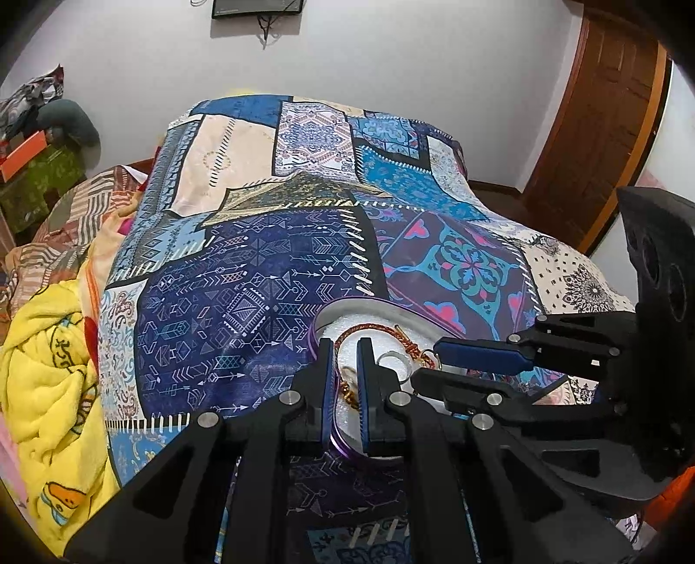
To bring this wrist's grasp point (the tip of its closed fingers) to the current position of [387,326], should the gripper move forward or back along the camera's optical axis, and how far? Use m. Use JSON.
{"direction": "forward", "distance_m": 0.035}

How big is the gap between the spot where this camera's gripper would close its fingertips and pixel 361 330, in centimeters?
3.0

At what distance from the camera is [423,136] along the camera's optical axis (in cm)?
64.3

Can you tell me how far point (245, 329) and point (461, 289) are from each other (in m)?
0.181

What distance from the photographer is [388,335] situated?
164 mm

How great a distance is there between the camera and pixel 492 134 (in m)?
1.465

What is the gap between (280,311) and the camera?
17.3 centimetres

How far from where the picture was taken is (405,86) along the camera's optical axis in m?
1.148

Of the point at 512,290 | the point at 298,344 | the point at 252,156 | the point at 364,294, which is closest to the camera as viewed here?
the point at 298,344

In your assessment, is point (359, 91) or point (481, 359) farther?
point (359, 91)

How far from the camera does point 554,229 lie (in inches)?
61.65

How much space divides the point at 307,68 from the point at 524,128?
1.601m

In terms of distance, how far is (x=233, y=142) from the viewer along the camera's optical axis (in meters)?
0.438

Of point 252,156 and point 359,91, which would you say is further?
point 359,91

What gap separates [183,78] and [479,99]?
1680 millimetres

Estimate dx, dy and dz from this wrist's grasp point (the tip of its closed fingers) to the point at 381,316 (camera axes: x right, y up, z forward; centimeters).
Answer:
(2.1, 1.1, 3.9)

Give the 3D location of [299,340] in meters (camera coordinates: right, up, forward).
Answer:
(-0.032, -0.041, 0.172)

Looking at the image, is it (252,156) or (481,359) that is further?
(252,156)

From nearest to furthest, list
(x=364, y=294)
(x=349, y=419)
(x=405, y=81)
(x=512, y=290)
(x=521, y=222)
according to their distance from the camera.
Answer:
(x=349, y=419) → (x=364, y=294) → (x=512, y=290) → (x=405, y=81) → (x=521, y=222)

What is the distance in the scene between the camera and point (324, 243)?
21.3 centimetres

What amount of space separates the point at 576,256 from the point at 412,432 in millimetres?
415

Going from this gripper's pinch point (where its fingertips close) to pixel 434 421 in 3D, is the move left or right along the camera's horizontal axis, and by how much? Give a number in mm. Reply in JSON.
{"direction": "right", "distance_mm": 25}

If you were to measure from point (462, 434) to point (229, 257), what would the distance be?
7.71 inches

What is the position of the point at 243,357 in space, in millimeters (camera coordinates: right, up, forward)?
(-66, -48, 152)

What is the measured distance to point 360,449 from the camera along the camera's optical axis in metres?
0.114

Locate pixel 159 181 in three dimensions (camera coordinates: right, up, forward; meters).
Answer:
(-0.313, 0.161, 0.338)

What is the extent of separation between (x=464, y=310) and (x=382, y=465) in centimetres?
14.6
